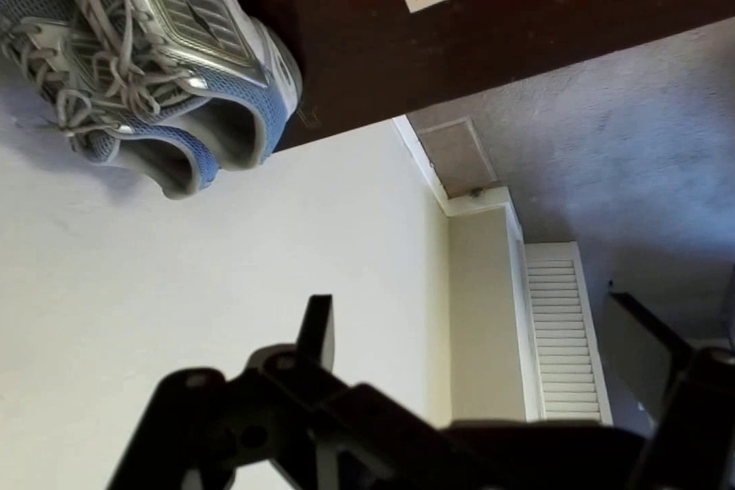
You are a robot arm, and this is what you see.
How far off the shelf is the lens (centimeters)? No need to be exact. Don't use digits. Thirty-eight centimetres
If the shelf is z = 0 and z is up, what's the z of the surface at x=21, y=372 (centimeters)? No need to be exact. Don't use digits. Twenty-seven centimetres
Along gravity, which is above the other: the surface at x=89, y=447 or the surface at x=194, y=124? The surface at x=89, y=447
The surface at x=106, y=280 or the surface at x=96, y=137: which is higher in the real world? The surface at x=106, y=280
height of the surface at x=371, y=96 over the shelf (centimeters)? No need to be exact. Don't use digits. Zero centimetres
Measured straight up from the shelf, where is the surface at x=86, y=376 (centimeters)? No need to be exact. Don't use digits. Twenty-six centimetres
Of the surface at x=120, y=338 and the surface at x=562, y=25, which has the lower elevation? The surface at x=562, y=25
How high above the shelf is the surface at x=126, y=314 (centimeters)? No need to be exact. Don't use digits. Eighteen centimetres
